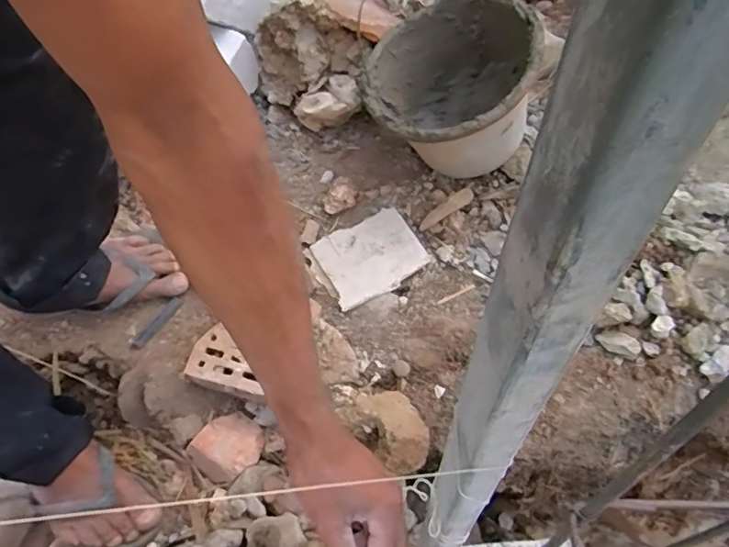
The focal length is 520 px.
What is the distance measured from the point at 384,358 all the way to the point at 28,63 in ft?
1.658

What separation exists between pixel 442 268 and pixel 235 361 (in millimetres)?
316

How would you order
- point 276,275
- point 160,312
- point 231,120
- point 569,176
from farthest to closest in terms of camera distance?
point 160,312 → point 276,275 → point 231,120 → point 569,176

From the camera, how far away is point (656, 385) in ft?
2.133

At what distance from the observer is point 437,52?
80.3 centimetres

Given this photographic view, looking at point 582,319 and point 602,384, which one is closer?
point 582,319

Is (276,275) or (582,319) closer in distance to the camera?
(582,319)

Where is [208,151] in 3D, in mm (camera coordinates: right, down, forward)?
(-86, -67, 287)

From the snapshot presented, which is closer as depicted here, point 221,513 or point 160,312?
point 221,513

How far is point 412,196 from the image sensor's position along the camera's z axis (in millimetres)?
820

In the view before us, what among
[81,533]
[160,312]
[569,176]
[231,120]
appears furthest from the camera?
[160,312]

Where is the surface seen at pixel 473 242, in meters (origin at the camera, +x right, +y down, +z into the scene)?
(0.162, -0.046, 0.777)

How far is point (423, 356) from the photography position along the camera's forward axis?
70.4 centimetres

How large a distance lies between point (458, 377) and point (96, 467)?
461mm

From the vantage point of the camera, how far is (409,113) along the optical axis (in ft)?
2.684

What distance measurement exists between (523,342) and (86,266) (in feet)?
2.135

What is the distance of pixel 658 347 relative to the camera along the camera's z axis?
661 millimetres

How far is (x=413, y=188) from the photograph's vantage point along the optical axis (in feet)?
2.708

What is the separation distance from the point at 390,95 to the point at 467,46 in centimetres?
14.9

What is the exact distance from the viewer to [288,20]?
30.45 inches

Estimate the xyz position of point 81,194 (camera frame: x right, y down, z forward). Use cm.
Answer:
(-30.1, -8.4, 55.6)

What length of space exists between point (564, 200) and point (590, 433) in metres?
0.585

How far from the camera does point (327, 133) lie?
2.904 ft
